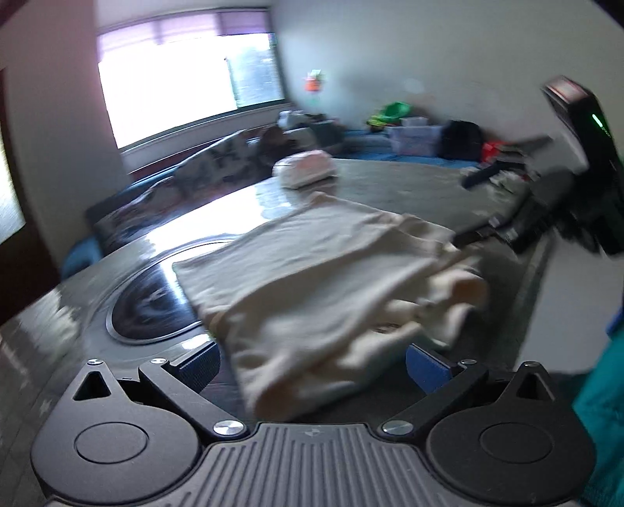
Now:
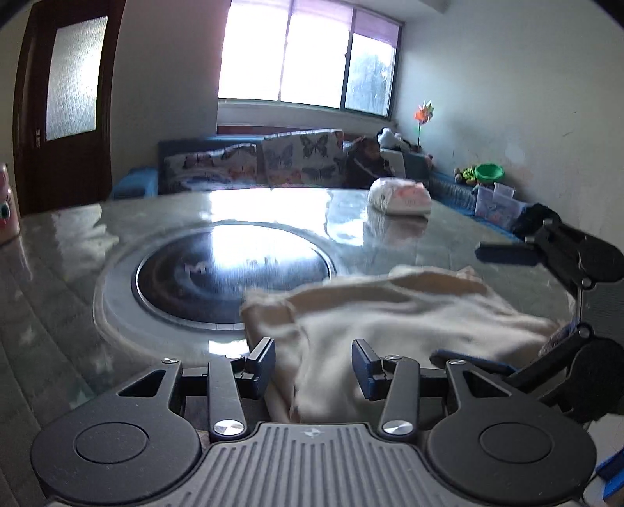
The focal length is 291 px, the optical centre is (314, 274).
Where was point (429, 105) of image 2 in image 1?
[319, 74]
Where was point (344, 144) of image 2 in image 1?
[250, 142]
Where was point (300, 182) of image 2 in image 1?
[224, 192]
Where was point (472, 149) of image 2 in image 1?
[371, 97]
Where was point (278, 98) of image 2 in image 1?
[176, 125]
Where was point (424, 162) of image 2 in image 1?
[332, 127]
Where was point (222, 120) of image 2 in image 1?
[133, 167]
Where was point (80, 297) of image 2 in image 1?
[74, 360]
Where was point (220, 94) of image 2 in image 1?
[119, 144]
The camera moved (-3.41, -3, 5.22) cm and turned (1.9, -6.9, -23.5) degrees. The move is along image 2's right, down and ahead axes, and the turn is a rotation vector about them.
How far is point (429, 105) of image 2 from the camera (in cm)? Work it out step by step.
Same point in image 1: (319, 74)
Lens distortion: too large to triangulate
Depth by eye ≈ 221.5 cm
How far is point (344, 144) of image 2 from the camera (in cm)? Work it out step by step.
Same point in image 1: (250, 142)
Lens distortion: too large to triangulate
Depth by eye ≈ 202.9 cm
